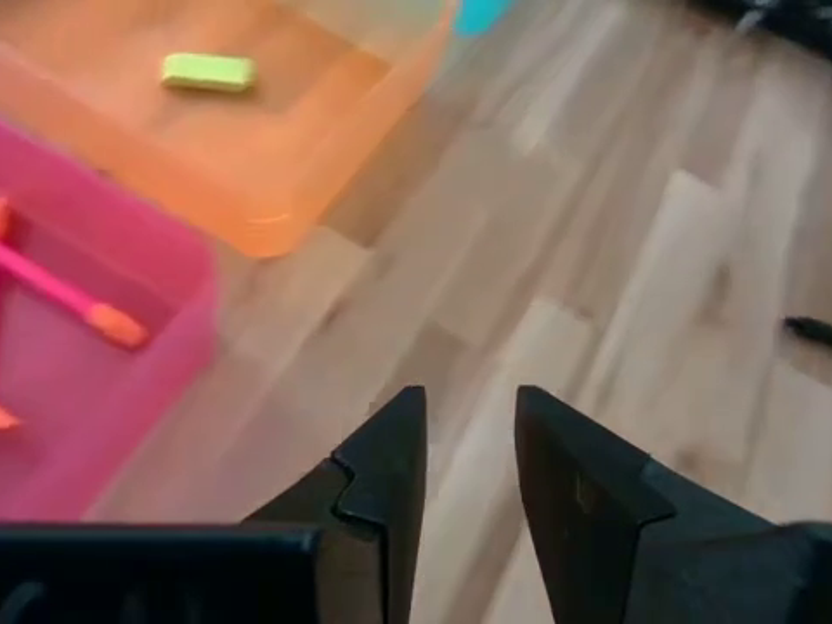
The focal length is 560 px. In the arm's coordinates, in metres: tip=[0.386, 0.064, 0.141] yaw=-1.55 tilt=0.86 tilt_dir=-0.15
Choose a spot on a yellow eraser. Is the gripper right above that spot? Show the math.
Yellow eraser: pixel (210, 71)
Where the gripper would land: (389, 527)
Offset right in the picture ≈ -0.113 m
Offset up in the picture ≈ 0.242 m
Picture right, in the arm's axes = (cos(yaw), sin(yaw)) = (cos(-1.55), sin(-1.55)) = (0.021, -1.000)
Picture up, in the arm's axes = (-sin(yaw), cos(yaw)) = (1.000, 0.021)
Move = offset right × picture right + offset up × picture up = -0.113 × (0.021, -1.000) + 0.242 × (1.000, 0.021) = (0.240, 0.118) m
Target = tip + move = (0.386, 0.064) + (0.240, 0.118) = (0.626, 0.182) m
Distance to move = √(0.240² + 0.118²) = 0.267 m
Lined up (within 0.02 m)? 0.267 ≥ 0.02, so no
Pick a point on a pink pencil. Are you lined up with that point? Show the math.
Pink pencil: pixel (110, 321)
Where the gripper would land: (389, 527)
Offset right in the picture ≈ -0.129 m
Offset up in the picture ≈ 0.082 m
Picture right, in the arm's axes = (cos(yaw), sin(yaw)) = (cos(-1.55), sin(-1.55)) = (0.021, -1.000)
Picture up, in the arm's axes = (-sin(yaw), cos(yaw)) = (1.000, 0.021)
Move = offset right × picture right + offset up × picture up = -0.129 × (0.021, -1.000) + 0.082 × (1.000, 0.021) = (0.079, 0.131) m
Target = tip + move = (0.386, 0.064) + (0.079, 0.131) = (0.465, 0.195) m
Distance to move = √(0.079² + 0.131²) = 0.153 m
Lined up (within 0.02 m)? 0.153 ≥ 0.02, so no
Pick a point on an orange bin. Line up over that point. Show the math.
Orange bin: pixel (245, 158)
Where the gripper would land: (389, 527)
Offset right in the picture ≈ -0.087 m
Offset up in the picture ≈ 0.190 m
Picture right, in the arm's axes = (cos(yaw), sin(yaw)) = (cos(-1.55), sin(-1.55)) = (0.021, -1.000)
Picture up, in the arm's axes = (-sin(yaw), cos(yaw)) = (1.000, 0.021)
Move = offset right × picture right + offset up × picture up = -0.087 × (0.021, -1.000) + 0.190 × (1.000, 0.021) = (0.188, 0.091) m
Target = tip + move = (0.386, 0.064) + (0.188, 0.091) = (0.574, 0.155) m
Distance to move = √(0.188² + 0.091²) = 0.209 m
Lined up already (within 0.02 m)? 0.209 ≥ 0.02, so no
